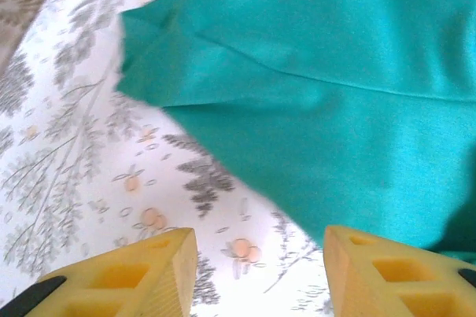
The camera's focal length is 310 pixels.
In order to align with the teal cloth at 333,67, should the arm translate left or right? right
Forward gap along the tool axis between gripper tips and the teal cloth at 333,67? 6.8 cm
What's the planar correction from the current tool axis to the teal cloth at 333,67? right by 3.4 cm, up by 3.6 cm
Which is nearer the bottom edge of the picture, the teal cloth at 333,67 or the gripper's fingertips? the gripper's fingertips
